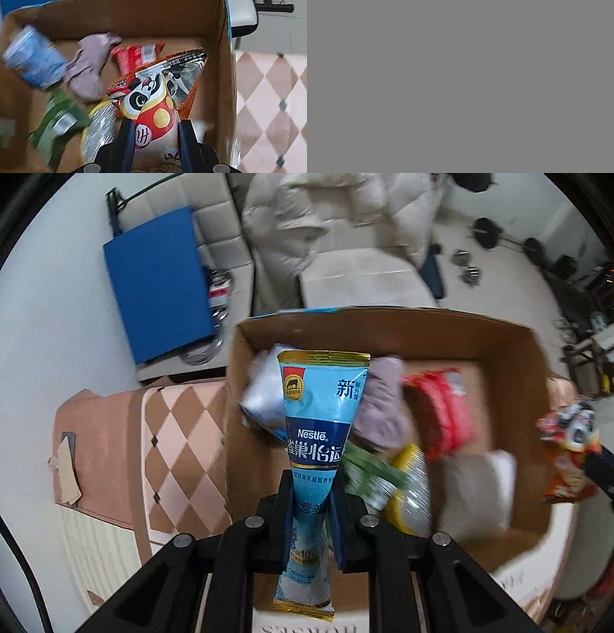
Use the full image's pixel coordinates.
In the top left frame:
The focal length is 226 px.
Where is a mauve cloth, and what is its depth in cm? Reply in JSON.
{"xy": [90, 69], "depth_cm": 34.0}
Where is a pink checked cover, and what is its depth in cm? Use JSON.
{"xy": [304, 105], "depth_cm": 30.0}
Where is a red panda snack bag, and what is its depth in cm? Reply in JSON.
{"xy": [157, 94], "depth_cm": 12.6}
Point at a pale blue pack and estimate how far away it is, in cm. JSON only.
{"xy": [33, 58], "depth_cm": 33.7}
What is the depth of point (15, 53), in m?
0.322
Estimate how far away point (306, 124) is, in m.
0.290
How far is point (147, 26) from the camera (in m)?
0.345
